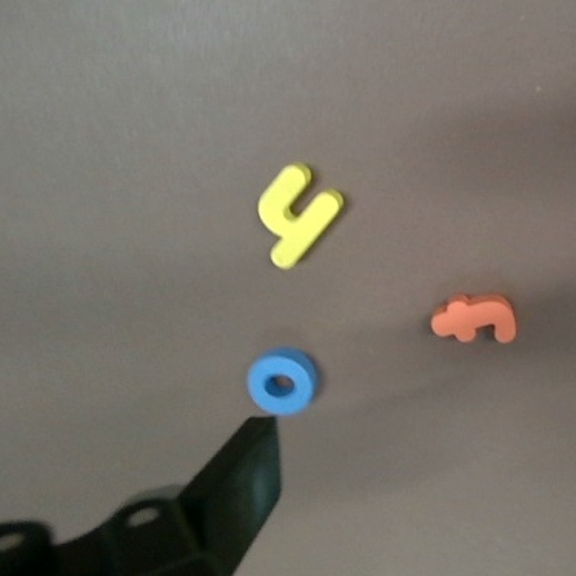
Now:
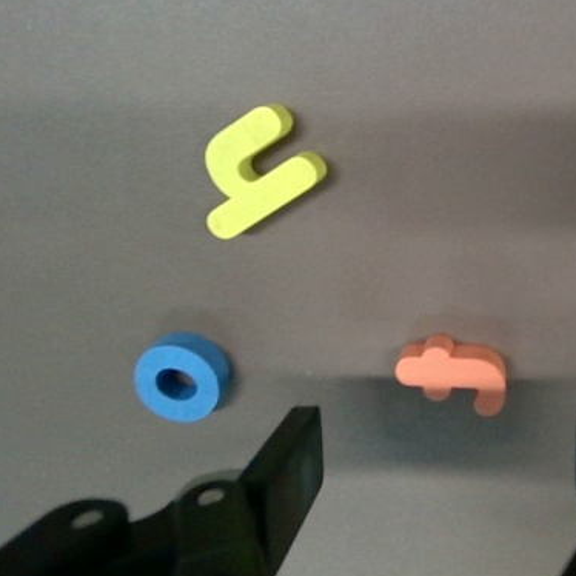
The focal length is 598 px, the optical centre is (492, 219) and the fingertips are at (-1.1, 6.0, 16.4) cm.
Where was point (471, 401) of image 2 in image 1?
[492, 333]
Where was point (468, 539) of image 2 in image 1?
[523, 442]
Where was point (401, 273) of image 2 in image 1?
[416, 257]
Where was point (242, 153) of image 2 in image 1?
[283, 203]
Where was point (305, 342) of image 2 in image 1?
[363, 328]
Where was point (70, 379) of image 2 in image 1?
[201, 406]
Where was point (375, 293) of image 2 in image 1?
[402, 277]
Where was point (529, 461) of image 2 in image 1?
[548, 365]
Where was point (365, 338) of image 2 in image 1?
[405, 312]
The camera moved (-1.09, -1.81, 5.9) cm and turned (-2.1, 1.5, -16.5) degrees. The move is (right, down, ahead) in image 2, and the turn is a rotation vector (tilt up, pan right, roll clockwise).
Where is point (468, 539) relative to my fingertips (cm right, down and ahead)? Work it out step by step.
Match in image 1: (523, 442)
Lens distortion: small
With the camera's turn undone = (523, 442) rotated by (2.1, -1.5, 16.5) degrees = (447, 415)
Parallax in y = 415 − 539 = -124 px
Pixels from centre = 415 − 219 = 196 px
Depth = (focal length × move down − pixels from centre × move ahead) ÷ parallax = (598 × (-1.81) − 196 × 5.9) ÷ (-124) = (-1082.38 − 1156.4) ÷ (-124) = -2238.78 ÷ (-124) = 18.1 cm
Right of the camera = (x − centre x) × depth ÷ focal length = (468 − 492) × 18.1 ÷ 598 = -0.7 cm
Down from the camera = (y − centre y) × depth ÷ focal length = (539 − 219) × 18.1 ÷ 598 = 9.7 cm
From the fingertips = (right, down, depth) − fingertips = (-0.7, 9.7, 18.1) − (-1.1, 6.0, 16.4) = (0.4, 3.7, 1.7) cm
Between the fingers? no
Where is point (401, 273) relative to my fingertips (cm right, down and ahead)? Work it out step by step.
Match in image 1: (416, 257)
Lens distortion: small
With the camera's turn undone = (416, 257) rotated by (2.1, -1.5, 16.5) degrees = (396, 210)
Parallax in y = 210 − 273 = -63 px
Pixels from centre = 210 − 219 = -9 px
Depth = (focal length × move down − pixels from centre × move ahead) ÷ parallax = (598 × (-1.81) − (-9) × 5.9) ÷ (-63) = (-1082.38 − (-53.1)) ÷ (-63) = -1029.28 ÷ (-63) = 16.3 cm
Right of the camera = (x − centre x) × depth ÷ focal length = (401 − 492) × 16.3 ÷ 598 = -2.5 cm
Down from the camera = (y − centre y) × depth ÷ focal length = (273 − 219) × 16.3 ÷ 598 = 1.5 cm
From the fingertips = (right, down, depth) − fingertips = (-2.5, 1.5, 16.3) − (-1.1, 6.0, 16.4) = (-1.4, -4.5, -0.1) cm
Between the fingers? no
